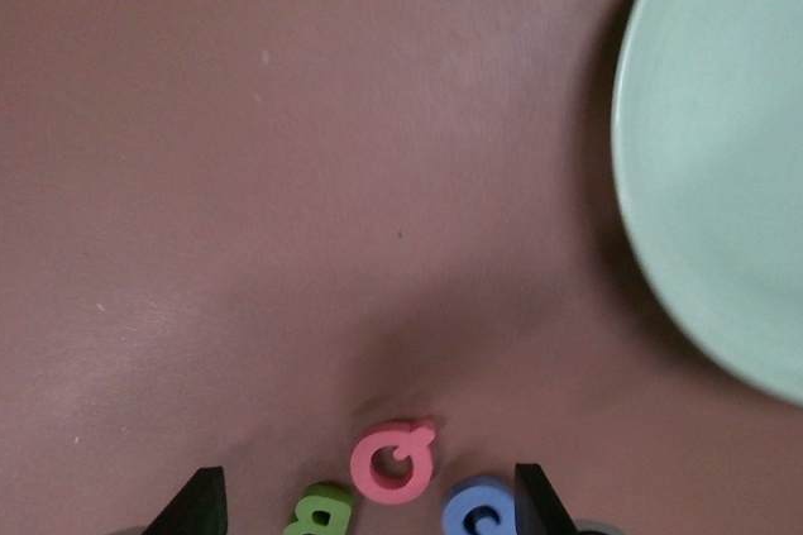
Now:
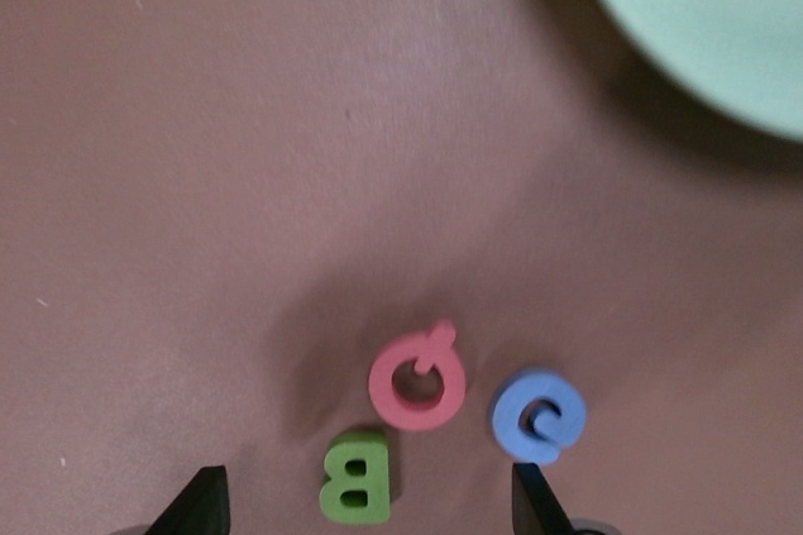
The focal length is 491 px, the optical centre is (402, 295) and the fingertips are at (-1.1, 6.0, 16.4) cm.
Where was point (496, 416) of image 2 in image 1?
[447, 510]
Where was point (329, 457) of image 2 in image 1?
[301, 503]
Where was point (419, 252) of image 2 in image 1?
[424, 360]
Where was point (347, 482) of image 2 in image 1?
[310, 527]
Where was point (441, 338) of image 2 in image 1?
[422, 436]
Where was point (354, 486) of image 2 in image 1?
[315, 531]
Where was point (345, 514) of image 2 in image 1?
out of view
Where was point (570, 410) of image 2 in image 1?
[508, 522]
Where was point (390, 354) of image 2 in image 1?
[376, 437]
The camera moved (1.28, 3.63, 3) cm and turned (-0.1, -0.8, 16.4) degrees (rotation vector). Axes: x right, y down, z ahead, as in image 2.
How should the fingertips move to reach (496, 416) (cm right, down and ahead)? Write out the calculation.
Same point in image 1: (447, 510)
Lens distortion: small
Without the rotation = (447, 510) rotated by (0.1, 0.8, -16.4) degrees = (513, 487)
Shift in y = 487 - 416 = 71 px
Pixels from centre = 487 - 295 = 192 px
Depth = (focal length × move down - pixels from centre × move ahead) / shift = (491 × 3.63 - 192 × 3) / 71 = (1782.33 - 576) / 71 = 1206.33 / 71 = 17.0 cm
Right of the camera = (x - centre x) × depth / focal length = (496 - 402) × 17.0 / 491 = 3.3 cm
Down from the camera = (y - centre y) × depth / focal length = (416 - 295) × 17.0 / 491 = 4.2 cm
From the fingertips = (right, down, depth) - fingertips = (3.3, 4.2, 17.0) - (-1.1, 6.0, 16.4) = (4.4, -1.8, 0.6) cm
Would closing now pinch that exact spot? maybe
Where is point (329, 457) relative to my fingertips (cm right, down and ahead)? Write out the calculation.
Same point in image 1: (301, 503)
Lens distortion: small
Without the rotation = (301, 503) rotated by (0.1, 0.8, -16.4) degrees = (371, 521)
Shift in y = 521 - 457 = 64 px
Pixels from centre = 521 - 295 = 226 px
Depth = (focal length × move down - pixels from centre × move ahead) / shift = (491 × 3.63 - 226 × 3) / 64 = (1782.33 - 678) / 64 = 1104.33 / 64 = 17.3 cm
Right of the camera = (x - centre x) × depth / focal length = (329 - 402) × 17.3 / 491 = -2.6 cm
Down from the camera = (y - centre y) × depth / focal length = (457 - 295) × 17.3 / 491 = 5.7 cm
From the fingertips = (right, down, depth) - fingertips = (-2.6, 5.7, 17.3) - (-1.1, 6.0, 16.4) = (-1.5, -0.3, 0.9) cm
Would closing now pinch that exact spot? maybe
